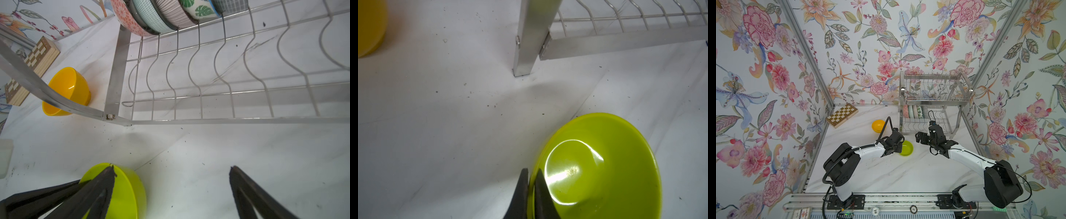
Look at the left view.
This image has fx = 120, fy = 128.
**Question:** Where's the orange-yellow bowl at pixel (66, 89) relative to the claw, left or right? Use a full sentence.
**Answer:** To grasp the orange-yellow bowl at pixel (66, 89), the jaws have to slide left.

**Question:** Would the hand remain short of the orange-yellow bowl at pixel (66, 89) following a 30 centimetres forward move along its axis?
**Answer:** no

